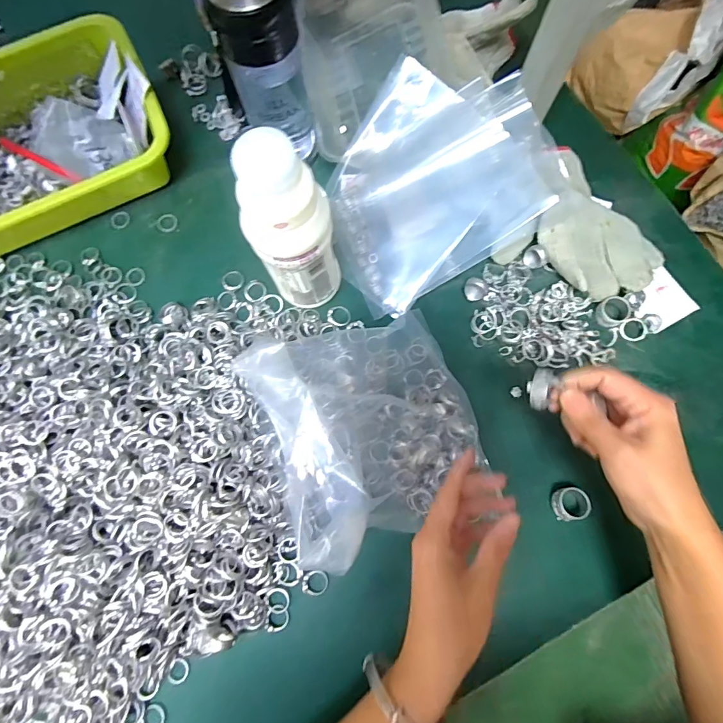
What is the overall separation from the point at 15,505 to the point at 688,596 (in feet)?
1.641

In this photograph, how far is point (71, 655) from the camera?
32.4 cm

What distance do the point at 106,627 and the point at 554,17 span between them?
62.0 centimetres

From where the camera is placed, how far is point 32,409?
382 millimetres

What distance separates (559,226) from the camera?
0.412 metres

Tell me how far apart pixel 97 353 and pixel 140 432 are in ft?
0.387

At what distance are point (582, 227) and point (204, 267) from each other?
0.385 meters

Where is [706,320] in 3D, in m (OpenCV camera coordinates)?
(0.346, -0.041, 0.421)

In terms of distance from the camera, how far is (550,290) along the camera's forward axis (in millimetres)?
431

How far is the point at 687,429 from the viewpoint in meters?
0.400

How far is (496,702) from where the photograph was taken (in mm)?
1036

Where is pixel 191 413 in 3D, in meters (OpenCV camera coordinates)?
(-0.151, 0.046, 0.365)

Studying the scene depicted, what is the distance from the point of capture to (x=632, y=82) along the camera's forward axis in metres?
1.034

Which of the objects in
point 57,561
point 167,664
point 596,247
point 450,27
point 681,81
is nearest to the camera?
point 57,561

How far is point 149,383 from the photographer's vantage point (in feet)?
1.252

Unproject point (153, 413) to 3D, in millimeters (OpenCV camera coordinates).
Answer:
(-180, 45, 356)

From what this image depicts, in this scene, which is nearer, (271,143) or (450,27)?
(271,143)

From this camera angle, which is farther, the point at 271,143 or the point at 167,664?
the point at 167,664

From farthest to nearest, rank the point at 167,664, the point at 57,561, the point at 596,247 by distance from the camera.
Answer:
1. the point at 596,247
2. the point at 167,664
3. the point at 57,561

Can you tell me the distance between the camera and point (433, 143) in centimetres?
41.5

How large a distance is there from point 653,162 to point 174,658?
4.838 feet

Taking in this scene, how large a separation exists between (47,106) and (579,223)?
565 millimetres
